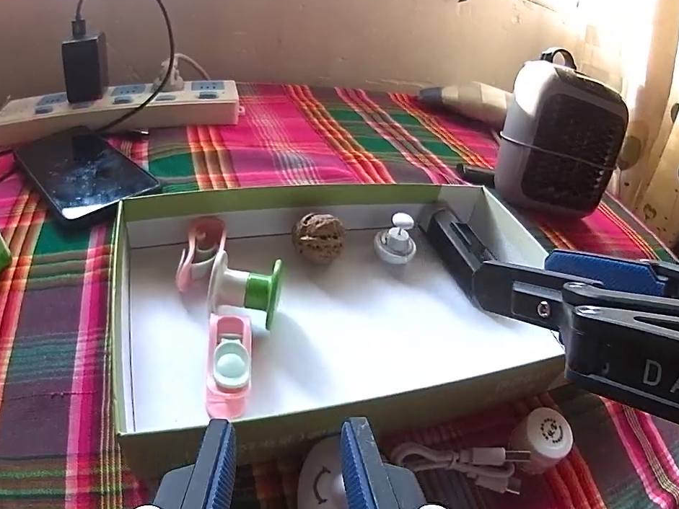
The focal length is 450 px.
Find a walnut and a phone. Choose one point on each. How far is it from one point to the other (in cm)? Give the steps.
Walnut: pixel (320, 236), depth ~ 23.9 cm
Phone: pixel (86, 175), depth ~ 29.3 cm
Offset in the image plane ~ 17.7 cm
Depth offset = 29.3 - 23.9 = 5.4 cm
Distance = sqrt(offset in the image plane**2 + depth offset**2) = sqrt(17.7**2 + 5.4**2) = 18.5 cm
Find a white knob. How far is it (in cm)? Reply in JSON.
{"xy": [396, 241], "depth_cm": 25.2}
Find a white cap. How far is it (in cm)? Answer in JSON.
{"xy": [548, 438], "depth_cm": 16.7}
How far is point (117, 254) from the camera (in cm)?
19.8
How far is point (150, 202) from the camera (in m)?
0.23
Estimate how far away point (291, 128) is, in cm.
40.7
